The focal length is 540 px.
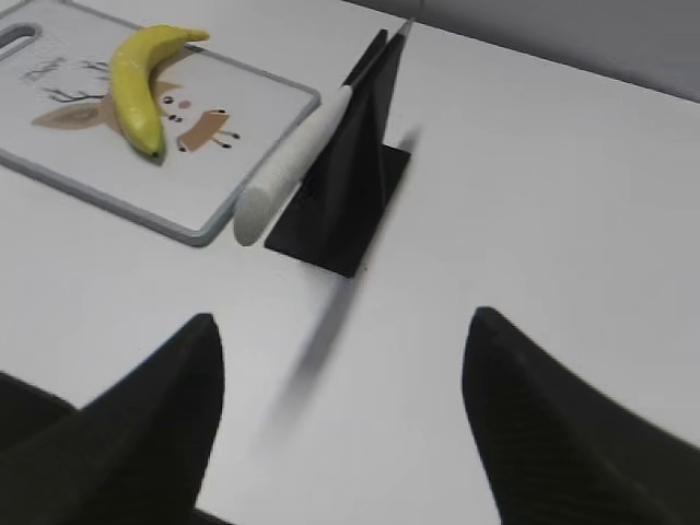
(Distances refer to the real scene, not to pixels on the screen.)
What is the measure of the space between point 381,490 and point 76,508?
0.973ft

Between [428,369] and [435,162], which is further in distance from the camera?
[435,162]

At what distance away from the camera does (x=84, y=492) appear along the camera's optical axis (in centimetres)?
6.3

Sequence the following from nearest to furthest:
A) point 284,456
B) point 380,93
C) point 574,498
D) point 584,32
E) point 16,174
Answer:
1. point 574,498
2. point 284,456
3. point 380,93
4. point 16,174
5. point 584,32

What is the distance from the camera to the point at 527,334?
404 millimetres

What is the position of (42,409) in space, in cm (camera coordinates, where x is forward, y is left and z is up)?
(33.4, 19.1, -10.4)

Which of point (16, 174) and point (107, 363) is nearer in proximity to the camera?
point (107, 363)

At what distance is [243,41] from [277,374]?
397mm

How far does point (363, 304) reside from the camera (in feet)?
1.331

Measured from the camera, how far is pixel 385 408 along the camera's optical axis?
35.8 cm

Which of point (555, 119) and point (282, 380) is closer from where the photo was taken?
point (282, 380)

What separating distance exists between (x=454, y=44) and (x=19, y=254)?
0.500 metres

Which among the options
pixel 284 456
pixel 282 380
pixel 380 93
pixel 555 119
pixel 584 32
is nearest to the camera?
pixel 284 456

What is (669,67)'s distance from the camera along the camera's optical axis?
0.611 meters

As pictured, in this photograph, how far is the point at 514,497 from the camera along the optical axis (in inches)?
3.68

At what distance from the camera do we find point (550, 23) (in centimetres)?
63.2

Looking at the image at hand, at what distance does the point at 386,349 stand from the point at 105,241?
0.232 metres

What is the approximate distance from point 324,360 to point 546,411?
303mm

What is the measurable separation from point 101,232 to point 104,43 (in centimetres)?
25.5

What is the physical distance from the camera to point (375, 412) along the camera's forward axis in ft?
1.167

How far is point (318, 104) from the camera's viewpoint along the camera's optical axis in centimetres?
54.5

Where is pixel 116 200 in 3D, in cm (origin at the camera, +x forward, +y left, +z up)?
(43.8, 19.1, 3.4)

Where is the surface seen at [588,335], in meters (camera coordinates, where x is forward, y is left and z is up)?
(0.408, -0.179, -0.070)
